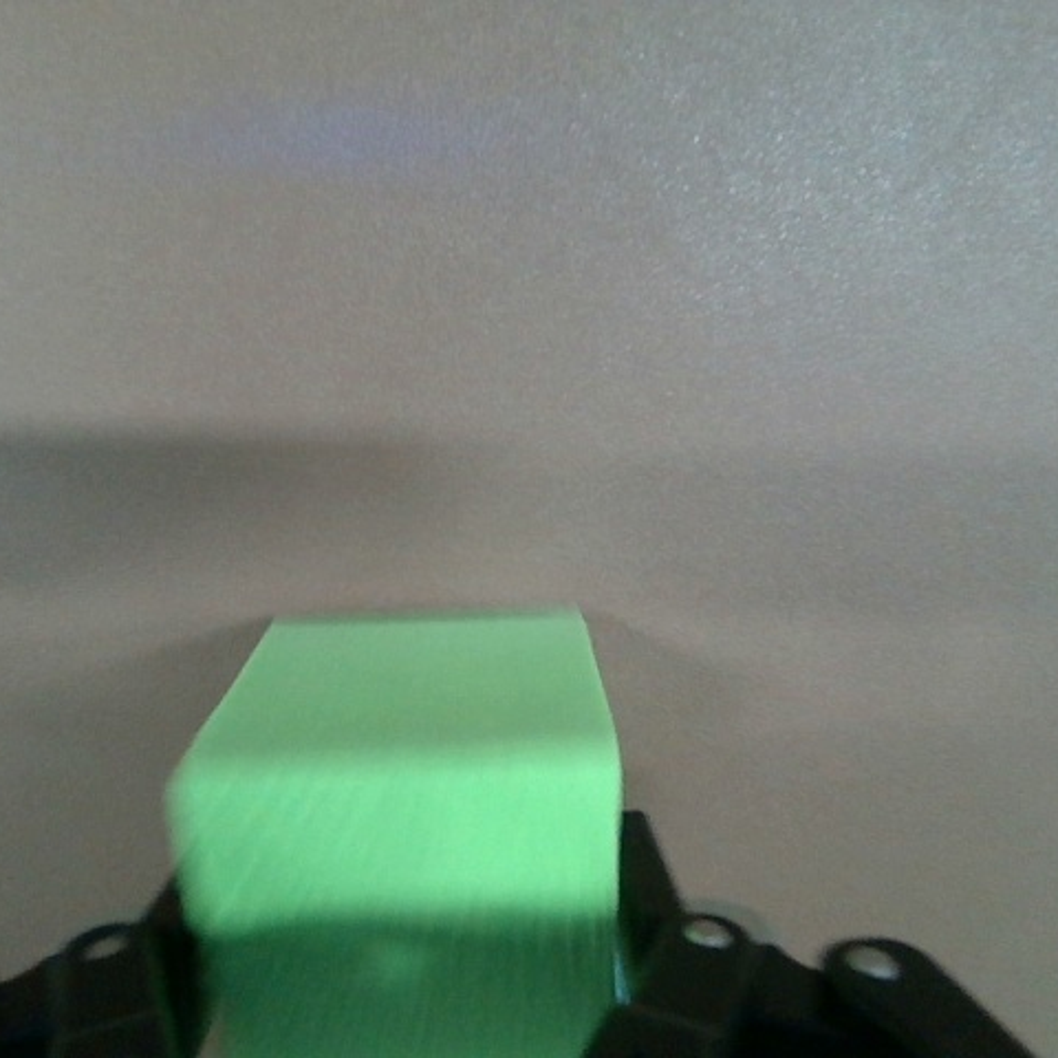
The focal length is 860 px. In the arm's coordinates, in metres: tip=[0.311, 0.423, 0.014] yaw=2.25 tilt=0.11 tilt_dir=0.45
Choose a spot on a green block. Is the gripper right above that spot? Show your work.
Green block: pixel (397, 794)
Spot straight below the gripper: (431, 843)
Gap right in the picture ≈ 0.000 m
Gap up in the picture ≈ 0.035 m
Picture right, in the arm's axes = (cos(yaw), sin(yaw)) = (cos(2.25), sin(2.25)) = (-0.628, 0.778)
Picture up, in the arm's axes = (-sin(yaw), cos(yaw)) = (-0.778, -0.628)
Move = gap right · picture right + gap up · picture up = 0.000 · (-0.628, 0.778) + 0.035 · (-0.778, -0.628) = (-0.027, -0.022) m
Goal = tip + move = (0.311, 0.423) + (-0.027, -0.022) = (0.284, 0.401) m
Length of the move = √((-0.027)² + (-0.022)²) = 0.035 m
Lined up (within 0.02 m)? 0.035 ≥ 0.02, so no
